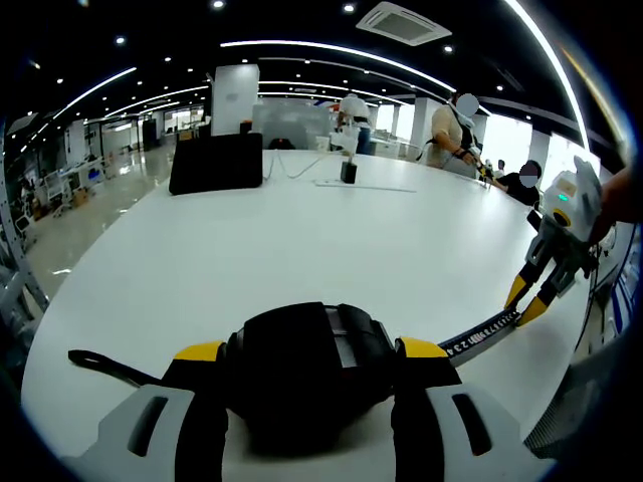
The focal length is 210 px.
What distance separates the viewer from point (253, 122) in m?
1.010

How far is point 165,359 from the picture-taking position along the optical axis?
123mm

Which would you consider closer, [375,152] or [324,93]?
[375,152]

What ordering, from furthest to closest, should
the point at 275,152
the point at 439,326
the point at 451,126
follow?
the point at 451,126, the point at 275,152, the point at 439,326

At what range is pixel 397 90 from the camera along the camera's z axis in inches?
188.95

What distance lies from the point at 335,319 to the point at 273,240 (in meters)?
0.224

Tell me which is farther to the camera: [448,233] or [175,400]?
[448,233]

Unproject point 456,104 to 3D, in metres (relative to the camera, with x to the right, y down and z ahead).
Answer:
(1.064, -1.066, 1.099)

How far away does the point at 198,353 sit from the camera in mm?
78

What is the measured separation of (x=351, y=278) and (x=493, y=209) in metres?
0.797

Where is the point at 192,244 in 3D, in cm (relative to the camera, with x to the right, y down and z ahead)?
(-17.5, 0.0, 26.2)

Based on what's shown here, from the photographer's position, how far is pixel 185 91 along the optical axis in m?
3.833

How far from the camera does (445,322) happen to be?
184 millimetres

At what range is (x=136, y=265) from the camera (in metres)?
0.208

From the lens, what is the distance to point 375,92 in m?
5.109

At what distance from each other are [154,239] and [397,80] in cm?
591.4

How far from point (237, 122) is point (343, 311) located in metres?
5.245

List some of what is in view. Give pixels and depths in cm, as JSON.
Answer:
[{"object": "black tape measure case", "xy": [306, 386], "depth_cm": 6.1}]
